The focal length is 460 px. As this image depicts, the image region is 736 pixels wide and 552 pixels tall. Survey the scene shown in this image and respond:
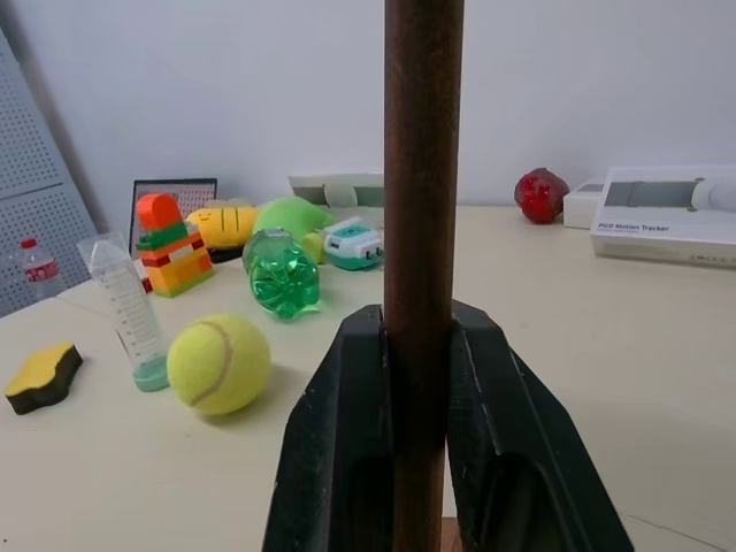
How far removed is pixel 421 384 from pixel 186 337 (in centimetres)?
23.1

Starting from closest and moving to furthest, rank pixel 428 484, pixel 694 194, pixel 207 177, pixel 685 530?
pixel 428 484
pixel 685 530
pixel 694 194
pixel 207 177

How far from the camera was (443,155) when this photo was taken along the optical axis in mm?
71

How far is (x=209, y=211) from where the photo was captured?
24.27 inches

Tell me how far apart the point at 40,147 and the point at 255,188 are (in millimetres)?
830

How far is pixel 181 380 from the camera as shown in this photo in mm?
274

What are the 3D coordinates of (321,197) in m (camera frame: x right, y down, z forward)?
(-0.059, -0.112, 0.654)

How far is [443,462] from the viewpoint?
0.085 metres

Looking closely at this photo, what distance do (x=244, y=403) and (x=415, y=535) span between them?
0.216 meters

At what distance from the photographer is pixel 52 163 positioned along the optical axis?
50.35 inches

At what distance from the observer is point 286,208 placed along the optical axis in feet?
1.930

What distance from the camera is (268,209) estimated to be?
0.592m

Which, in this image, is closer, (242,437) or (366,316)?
(366,316)

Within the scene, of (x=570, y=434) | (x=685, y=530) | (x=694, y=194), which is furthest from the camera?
(x=694, y=194)

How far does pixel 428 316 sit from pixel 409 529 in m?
0.042

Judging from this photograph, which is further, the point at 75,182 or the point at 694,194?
the point at 75,182

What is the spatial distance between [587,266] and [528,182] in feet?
0.454

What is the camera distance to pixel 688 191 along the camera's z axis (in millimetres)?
374

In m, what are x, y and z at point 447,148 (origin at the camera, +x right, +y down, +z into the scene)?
(0.013, -0.020, 0.071)

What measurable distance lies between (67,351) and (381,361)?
1.384ft

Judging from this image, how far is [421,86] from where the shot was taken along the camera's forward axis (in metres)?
0.069

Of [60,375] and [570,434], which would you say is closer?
[570,434]

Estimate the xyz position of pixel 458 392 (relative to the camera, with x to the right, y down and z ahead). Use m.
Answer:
(0.015, 0.019, 0.073)
